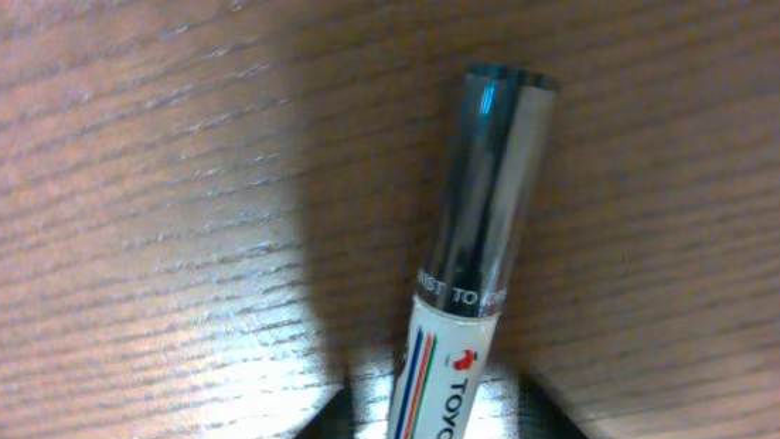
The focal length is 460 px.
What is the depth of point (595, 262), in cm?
8.6
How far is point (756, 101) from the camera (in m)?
0.076
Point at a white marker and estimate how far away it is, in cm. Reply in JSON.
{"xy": [510, 94], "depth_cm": 6.6}
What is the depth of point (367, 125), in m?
0.079
